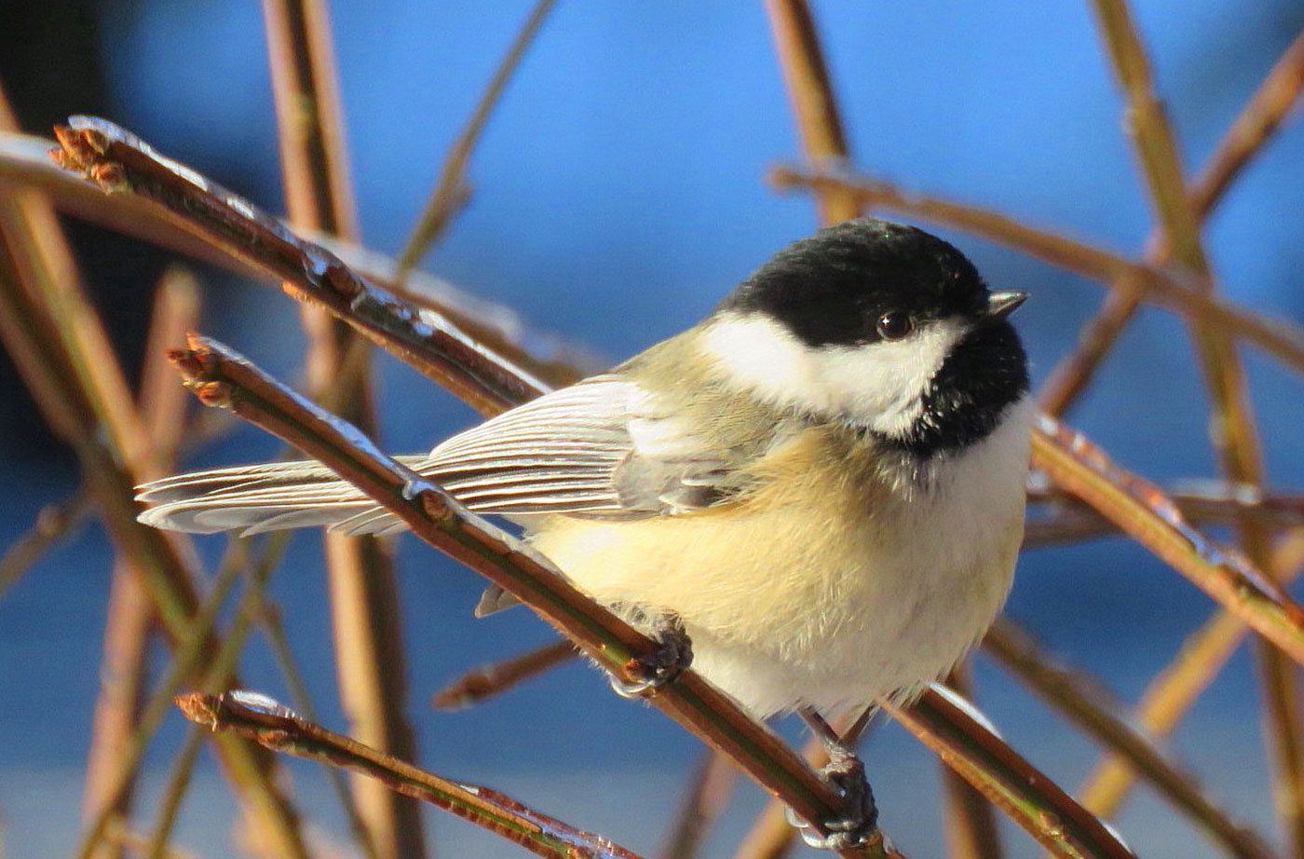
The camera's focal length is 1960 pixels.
The distance from the camera to the surface at (817, 100) exceeds that to the surface at (808, 614) by 2.1 in.
The straight-line distance between the surface at (808, 614) and the bird at (753, 479) is 0.8 in.
The camera sees the bird at (753, 479) at a depth of 9.8 in.
The distance between the lens and the surface at (560, 448) is 10.2 in.
